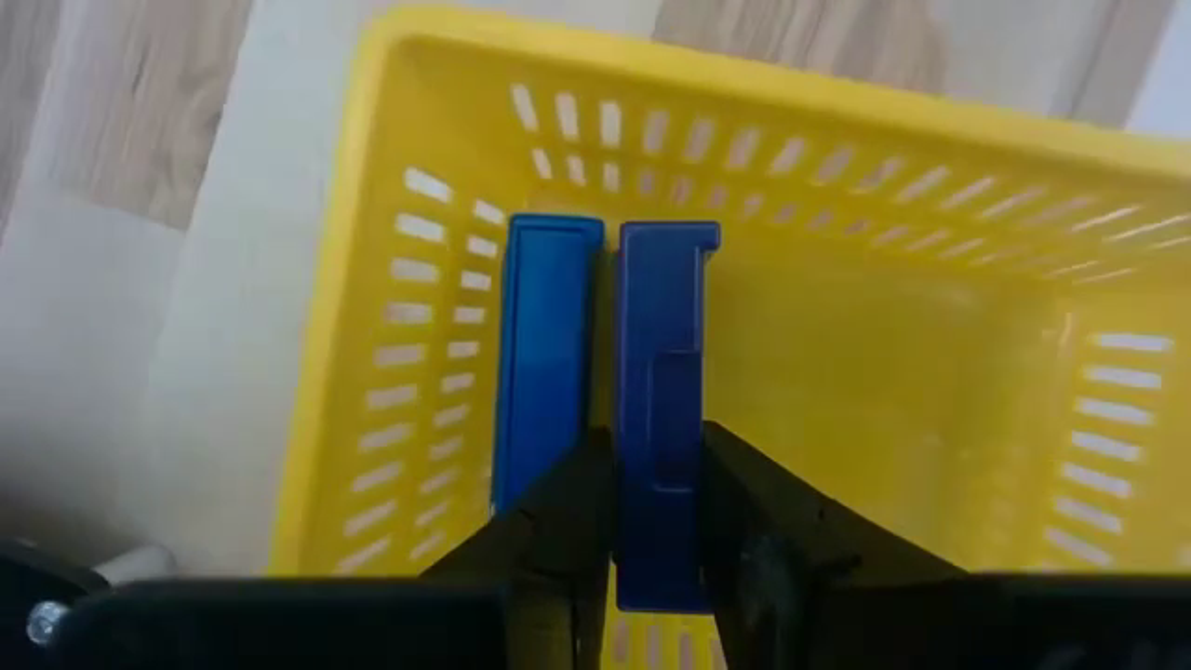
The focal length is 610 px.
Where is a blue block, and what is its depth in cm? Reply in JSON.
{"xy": [667, 250], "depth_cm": 9.4}
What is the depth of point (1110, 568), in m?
0.114
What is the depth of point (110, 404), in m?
0.145
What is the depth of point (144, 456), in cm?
14.6
